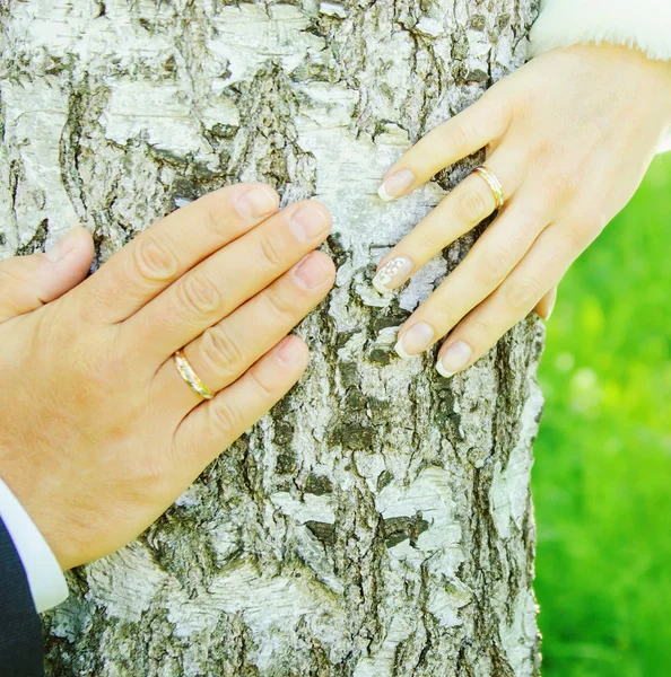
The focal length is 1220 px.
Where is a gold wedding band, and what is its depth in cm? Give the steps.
Pixel: (191, 376)
Opposite edges: (175, 352), (208, 398)
Size in pixels = √((208 - 175)² + (398 - 352)²) = 57 px
Real size ≈ 2.1 cm
Distance from the camera = focal length × real size / size in pixels = 1220 × 2.1 / 57 = 44.9 cm
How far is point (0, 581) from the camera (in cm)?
43.9
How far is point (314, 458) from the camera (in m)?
0.485
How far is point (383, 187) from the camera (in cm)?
46.3
